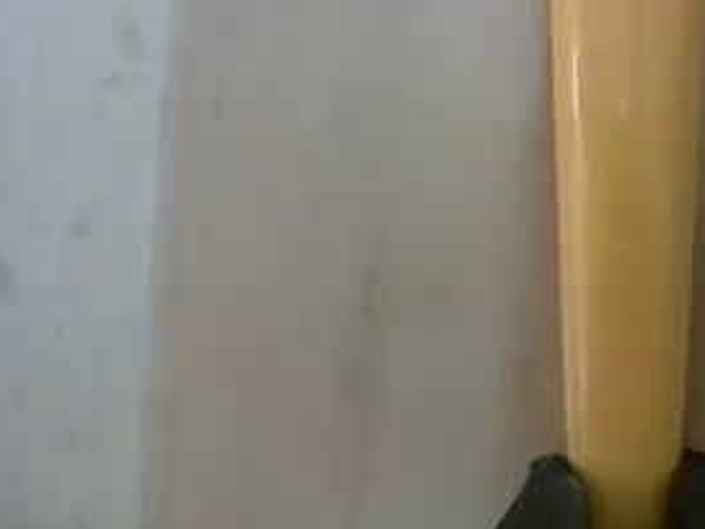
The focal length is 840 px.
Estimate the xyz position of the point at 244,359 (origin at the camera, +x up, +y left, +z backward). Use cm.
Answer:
(-1.2, 1.3, -11.1)

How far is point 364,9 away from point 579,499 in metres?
0.06

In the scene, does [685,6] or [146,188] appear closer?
[685,6]

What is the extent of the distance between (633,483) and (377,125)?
0.05 metres

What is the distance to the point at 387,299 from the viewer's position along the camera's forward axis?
0.352 feet

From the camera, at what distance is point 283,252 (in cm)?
10.9

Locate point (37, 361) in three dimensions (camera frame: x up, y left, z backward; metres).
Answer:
(-0.013, 0.038, -0.114)

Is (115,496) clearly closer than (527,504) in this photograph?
No

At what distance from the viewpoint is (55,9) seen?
0.361 ft

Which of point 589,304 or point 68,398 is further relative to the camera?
point 68,398

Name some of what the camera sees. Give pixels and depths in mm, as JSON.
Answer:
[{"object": "long yellow tube", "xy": [623, 180], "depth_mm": 92}]

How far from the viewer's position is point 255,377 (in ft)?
0.36

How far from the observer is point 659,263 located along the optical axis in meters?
0.09

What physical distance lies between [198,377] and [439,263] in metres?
0.03

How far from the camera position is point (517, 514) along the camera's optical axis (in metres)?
0.08

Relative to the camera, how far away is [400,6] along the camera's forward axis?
4.10 inches

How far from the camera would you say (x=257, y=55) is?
0.351ft
